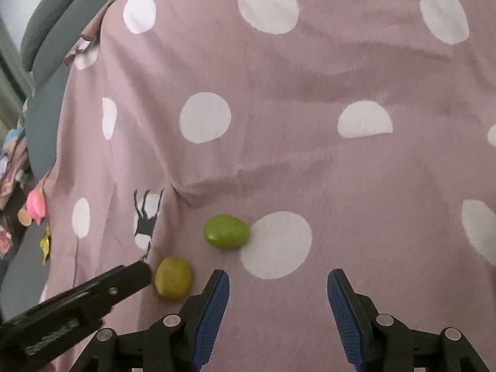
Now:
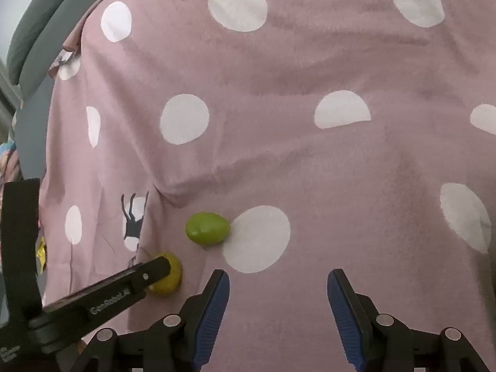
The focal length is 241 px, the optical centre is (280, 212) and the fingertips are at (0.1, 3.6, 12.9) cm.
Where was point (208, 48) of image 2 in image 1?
[235, 48]
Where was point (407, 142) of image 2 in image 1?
[428, 157]
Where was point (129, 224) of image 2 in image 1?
[141, 221]
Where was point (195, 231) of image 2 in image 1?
[212, 234]
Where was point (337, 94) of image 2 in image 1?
[360, 104]
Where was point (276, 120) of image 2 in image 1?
[299, 127]
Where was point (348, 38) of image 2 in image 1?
[376, 49]
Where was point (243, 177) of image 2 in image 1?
[265, 182]
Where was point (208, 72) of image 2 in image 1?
[233, 72]
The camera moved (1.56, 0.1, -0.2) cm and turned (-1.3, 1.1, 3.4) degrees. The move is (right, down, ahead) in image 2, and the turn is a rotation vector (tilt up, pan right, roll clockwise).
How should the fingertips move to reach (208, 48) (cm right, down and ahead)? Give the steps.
In image 1: (235, 48)
Lens distortion: too large to triangulate
Depth by eye ≈ 22.3 cm
Right of the camera ≈ -8.3 cm
Down from the camera ≈ -19.0 cm
Offset = (right, down, depth) − fingertips = (-8.3, -19.0, 22.3) − (0.1, 3.6, 12.9) = (-8.4, -22.6, 9.4) cm
Between the fingers? no
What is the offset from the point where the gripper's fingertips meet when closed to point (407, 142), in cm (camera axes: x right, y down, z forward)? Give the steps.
In image 1: (428, 157)
Lens distortion: too large to triangulate
Depth by eye ≈ 18.7 cm
Right of the camera ≈ 11.3 cm
Down from the camera ≈ -6.2 cm
Offset = (right, down, depth) − fingertips = (11.3, -6.2, 18.7) − (0.1, 3.6, 12.9) = (11.2, -9.8, 5.8) cm
Between the fingers? no
